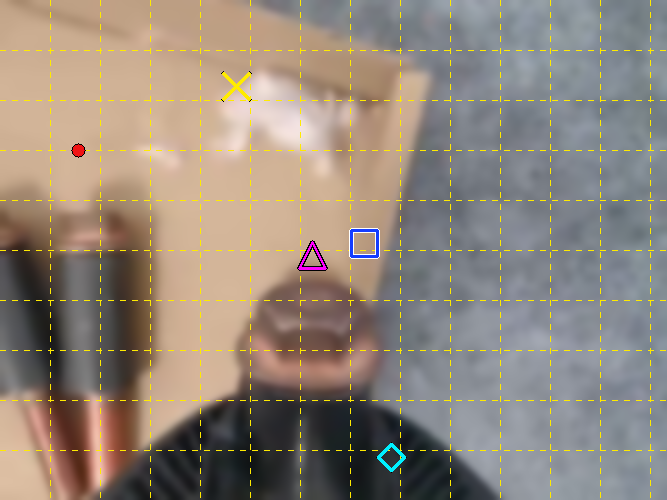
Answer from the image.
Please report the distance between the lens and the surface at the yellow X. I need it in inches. 7.7
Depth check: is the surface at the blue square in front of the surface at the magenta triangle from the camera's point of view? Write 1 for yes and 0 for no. 1
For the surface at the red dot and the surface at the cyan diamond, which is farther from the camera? surface at the red dot
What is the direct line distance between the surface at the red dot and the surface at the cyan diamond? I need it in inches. 5.1
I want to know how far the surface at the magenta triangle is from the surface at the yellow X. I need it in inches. 1.8
